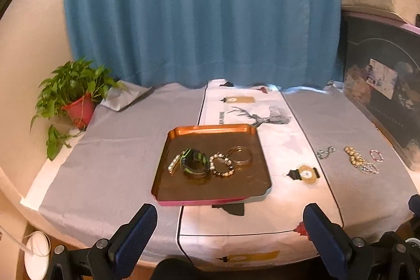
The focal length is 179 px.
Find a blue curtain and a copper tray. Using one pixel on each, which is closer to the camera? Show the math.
Blue curtain: pixel (203, 20), depth ≈ 56.9 cm
Copper tray: pixel (179, 188), depth ≈ 37.2 cm
Depths: 37.2 < 56.9
Closer: copper tray
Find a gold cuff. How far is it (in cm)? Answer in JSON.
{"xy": [240, 155], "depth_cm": 44.5}
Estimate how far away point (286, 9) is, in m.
0.483
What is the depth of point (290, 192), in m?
0.356
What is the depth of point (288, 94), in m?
0.713
